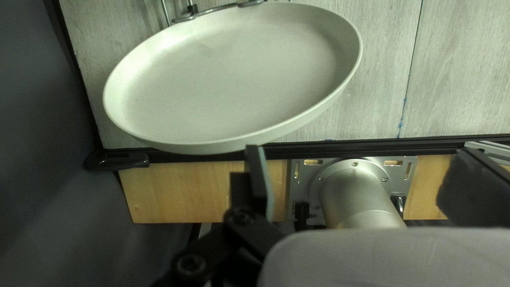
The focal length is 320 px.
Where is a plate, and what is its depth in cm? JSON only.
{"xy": [237, 77], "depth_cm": 33.7}
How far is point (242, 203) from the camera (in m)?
0.116
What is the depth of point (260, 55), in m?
0.358
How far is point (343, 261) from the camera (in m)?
0.073
